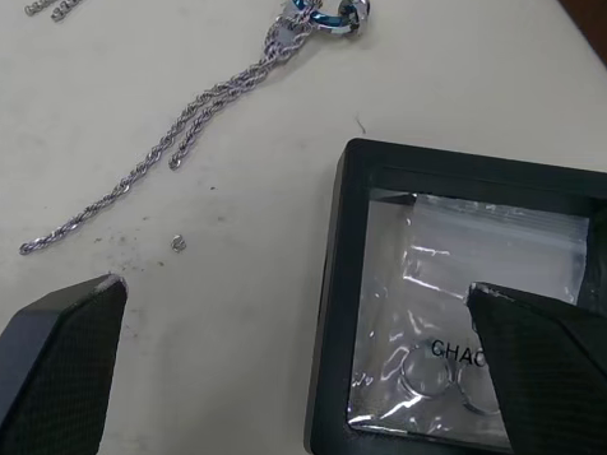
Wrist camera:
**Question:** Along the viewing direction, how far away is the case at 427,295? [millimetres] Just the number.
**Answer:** 112

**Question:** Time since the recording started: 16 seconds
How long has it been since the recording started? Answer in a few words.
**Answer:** 16 seconds

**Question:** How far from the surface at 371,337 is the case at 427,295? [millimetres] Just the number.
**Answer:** 16

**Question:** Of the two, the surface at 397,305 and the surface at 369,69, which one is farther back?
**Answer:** surface at 369,69

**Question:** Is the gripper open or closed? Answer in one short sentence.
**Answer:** The gripper is open.

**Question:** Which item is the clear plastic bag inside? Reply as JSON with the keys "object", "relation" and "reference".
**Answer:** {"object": "clear plastic bag", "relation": "in", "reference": "black frame-like box"}

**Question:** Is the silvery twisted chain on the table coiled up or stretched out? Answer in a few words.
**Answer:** Stretched out

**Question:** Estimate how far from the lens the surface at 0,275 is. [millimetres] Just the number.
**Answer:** 109

